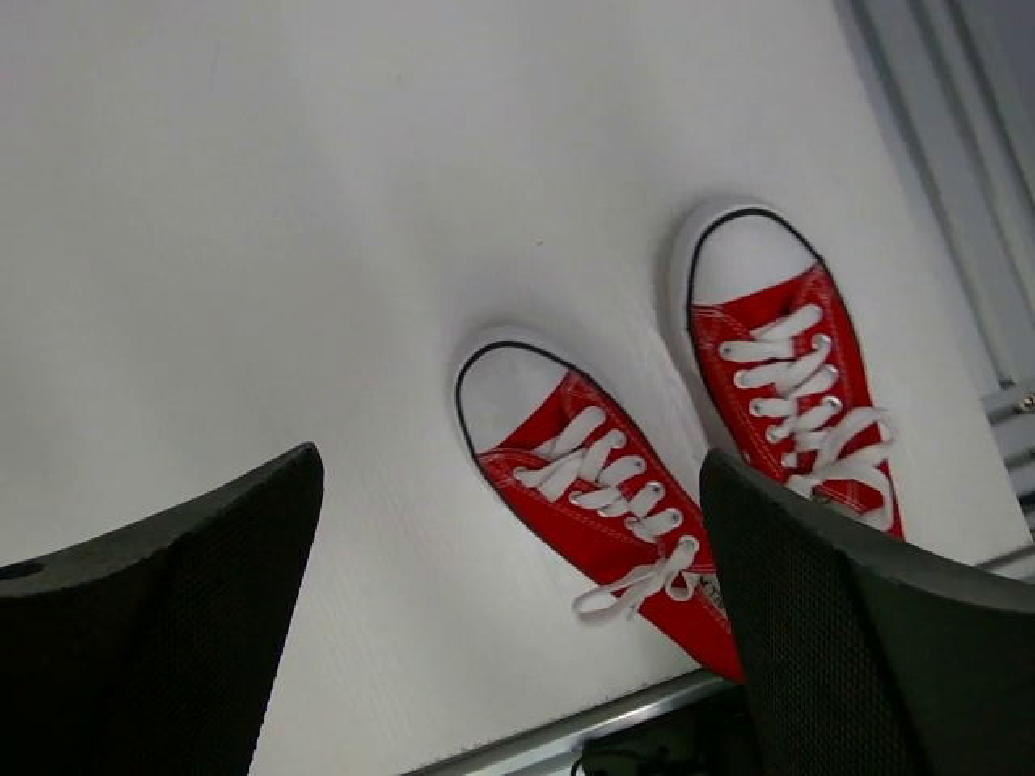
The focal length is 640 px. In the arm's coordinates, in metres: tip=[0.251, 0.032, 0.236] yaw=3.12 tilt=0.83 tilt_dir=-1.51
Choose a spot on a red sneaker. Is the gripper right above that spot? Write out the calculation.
Red sneaker: pixel (555, 445)
Going straight down, the gripper lands at: (544, 405)
Gap right in the picture: about 0.006 m
Gap up in the picture: about -0.021 m
Picture right, in the arm's axes = (cos(yaw), sin(yaw)) = (cos(3.12), sin(3.12)) = (-1.000, 0.022)
Picture up, in the arm's axes = (-sin(yaw), cos(yaw)) = (-0.022, -1.000)
Move = gap right * picture right + gap up * picture up = 0.006 * (-1.000, 0.022) + (-0.021) * (-0.022, -1.000) = (-0.006, 0.021) m
Goal = tip + move = (0.251, 0.032) + (-0.006, 0.021) = (0.245, 0.053) m
Distance to move = sqrt((-0.006)^2 + 0.021^2) = 0.022 m
Lined up (within 0.02 m)? 0.022 >= 0.02, so no
